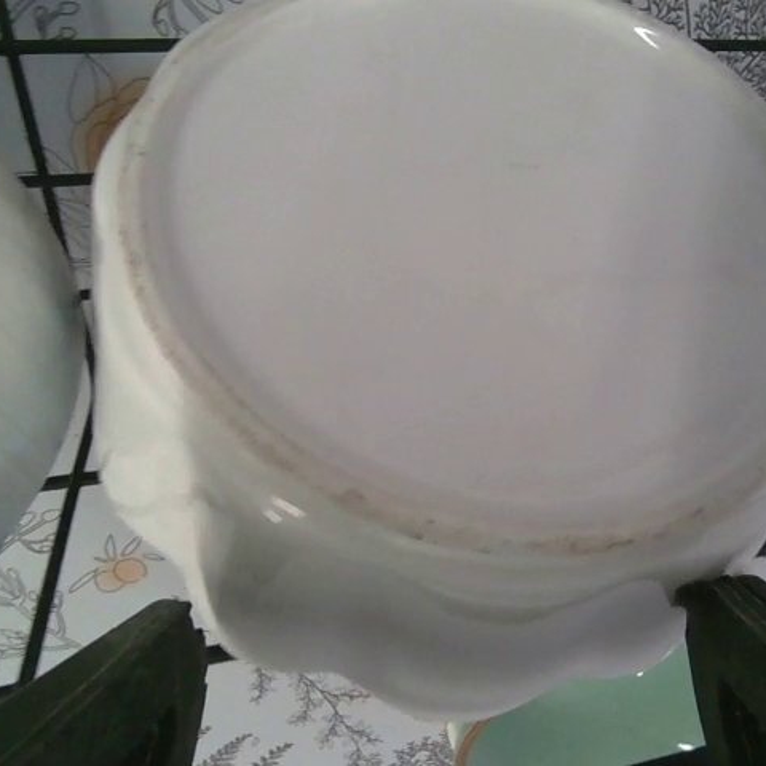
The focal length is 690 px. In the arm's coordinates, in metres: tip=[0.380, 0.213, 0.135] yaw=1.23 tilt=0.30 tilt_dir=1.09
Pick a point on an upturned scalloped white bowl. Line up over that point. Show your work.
Upturned scalloped white bowl: at (468, 319)
Where the gripper would land: (442, 632)
Offset right in the image: about 0.011 m
Offset up in the image: about 0.039 m
Image right, in the arm's axes = (cos(yaw), sin(yaw)) = (cos(1.23), sin(1.23)) = (0.334, 0.942)
Image up, in the arm's axes = (-sin(yaw), cos(yaw)) = (-0.942, 0.334)
Move = offset right * image right + offset up * image up = 0.011 * (0.334, 0.942) + 0.039 * (-0.942, 0.334) = (-0.033, 0.023) m
Target = tip + move = (0.380, 0.213) + (-0.033, 0.023) = (0.347, 0.236) m
Length of the move = sqrt((-0.033)^2 + 0.023^2) = 0.040 m
Lined up to begin with (within 0.02 m)? 0.040 >= 0.02, so no
